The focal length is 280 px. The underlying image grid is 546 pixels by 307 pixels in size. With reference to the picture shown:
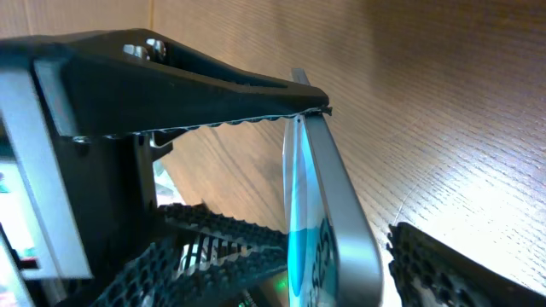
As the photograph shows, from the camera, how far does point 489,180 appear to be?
0.166m

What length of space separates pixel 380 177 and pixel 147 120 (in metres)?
0.197

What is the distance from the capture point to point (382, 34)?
0.207 meters

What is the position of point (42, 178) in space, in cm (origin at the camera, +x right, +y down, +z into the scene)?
(-5.2, 0.6, 6.3)

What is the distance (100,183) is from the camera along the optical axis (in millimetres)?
86

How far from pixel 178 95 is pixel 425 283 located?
3.00 inches

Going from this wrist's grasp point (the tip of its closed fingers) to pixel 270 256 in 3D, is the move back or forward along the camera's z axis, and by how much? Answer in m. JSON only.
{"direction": "forward", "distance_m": 0.032}

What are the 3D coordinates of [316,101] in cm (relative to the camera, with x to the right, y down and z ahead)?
(1.5, -1.7, 9.2)

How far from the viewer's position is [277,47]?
300 millimetres

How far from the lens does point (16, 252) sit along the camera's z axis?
0.073 metres

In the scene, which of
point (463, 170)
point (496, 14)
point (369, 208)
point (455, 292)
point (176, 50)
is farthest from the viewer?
point (369, 208)

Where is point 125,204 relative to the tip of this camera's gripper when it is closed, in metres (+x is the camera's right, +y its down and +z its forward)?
(-0.059, -0.014, 0.017)

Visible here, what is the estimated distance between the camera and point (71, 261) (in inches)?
3.03

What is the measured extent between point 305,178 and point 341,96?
18.1 centimetres

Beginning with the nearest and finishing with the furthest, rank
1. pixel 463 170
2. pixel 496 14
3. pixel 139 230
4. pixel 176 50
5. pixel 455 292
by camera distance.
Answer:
pixel 455 292 → pixel 176 50 → pixel 139 230 → pixel 496 14 → pixel 463 170

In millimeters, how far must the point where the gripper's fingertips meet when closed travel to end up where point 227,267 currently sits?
33

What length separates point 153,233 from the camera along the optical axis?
0.438 ft

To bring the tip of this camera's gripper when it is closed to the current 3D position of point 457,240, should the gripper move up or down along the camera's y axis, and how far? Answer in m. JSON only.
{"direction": "down", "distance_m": 0.025}

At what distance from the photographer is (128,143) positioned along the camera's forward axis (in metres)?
0.109

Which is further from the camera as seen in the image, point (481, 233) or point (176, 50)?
point (481, 233)

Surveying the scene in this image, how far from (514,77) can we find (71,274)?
0.220 metres

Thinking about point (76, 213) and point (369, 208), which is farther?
point (369, 208)

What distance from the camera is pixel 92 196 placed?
0.264ft

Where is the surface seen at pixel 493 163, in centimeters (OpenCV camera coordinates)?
(13.3, 0.7, 16.4)

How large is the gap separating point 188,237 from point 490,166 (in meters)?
0.178

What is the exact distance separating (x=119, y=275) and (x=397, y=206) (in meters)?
0.200

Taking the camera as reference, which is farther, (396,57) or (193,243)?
(396,57)
